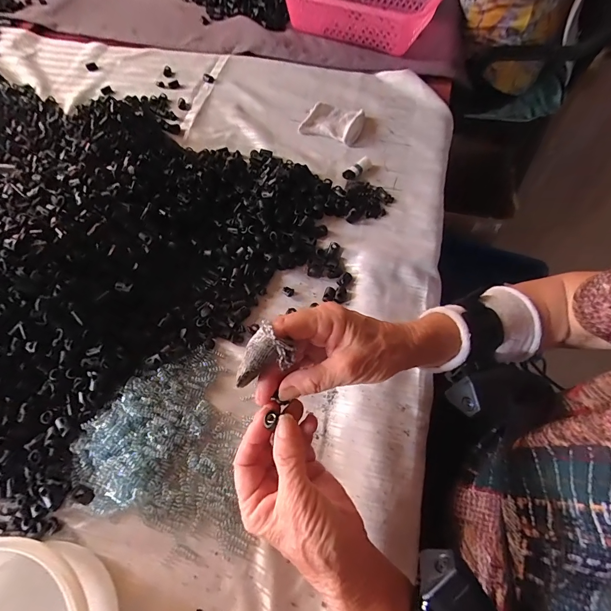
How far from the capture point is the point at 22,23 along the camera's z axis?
28.19 inches

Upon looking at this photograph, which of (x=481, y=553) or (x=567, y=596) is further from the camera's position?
(x=481, y=553)

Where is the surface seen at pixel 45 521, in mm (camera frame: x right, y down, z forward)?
(-248, 206, 322)

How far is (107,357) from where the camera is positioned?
0.36 m

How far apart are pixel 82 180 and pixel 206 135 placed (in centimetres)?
21.2

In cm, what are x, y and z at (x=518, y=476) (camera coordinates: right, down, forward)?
(18.6, 14.9, 29.5)

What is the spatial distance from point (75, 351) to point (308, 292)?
10.62 inches

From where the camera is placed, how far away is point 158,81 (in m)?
0.63

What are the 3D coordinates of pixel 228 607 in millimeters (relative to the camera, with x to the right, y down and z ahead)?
(-67, 262, 294)

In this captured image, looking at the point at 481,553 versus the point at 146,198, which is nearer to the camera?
the point at 481,553

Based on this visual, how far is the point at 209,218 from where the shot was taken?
468mm

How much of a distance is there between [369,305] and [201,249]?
231 millimetres

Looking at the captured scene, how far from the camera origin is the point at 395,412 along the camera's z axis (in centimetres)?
35.8

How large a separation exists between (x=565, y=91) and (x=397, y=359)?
27.46 inches

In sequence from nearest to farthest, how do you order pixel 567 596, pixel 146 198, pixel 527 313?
1. pixel 567 596
2. pixel 527 313
3. pixel 146 198

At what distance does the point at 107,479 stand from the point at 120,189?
0.34 meters

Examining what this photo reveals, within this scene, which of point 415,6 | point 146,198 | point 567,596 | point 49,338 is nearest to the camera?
point 567,596

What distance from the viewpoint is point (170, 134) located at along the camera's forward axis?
560 mm

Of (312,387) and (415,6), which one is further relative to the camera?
(415,6)

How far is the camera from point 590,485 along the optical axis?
235 millimetres

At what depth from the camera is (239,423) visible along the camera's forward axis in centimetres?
36.3

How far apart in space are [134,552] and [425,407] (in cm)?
31.8

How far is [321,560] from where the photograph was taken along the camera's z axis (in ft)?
0.71
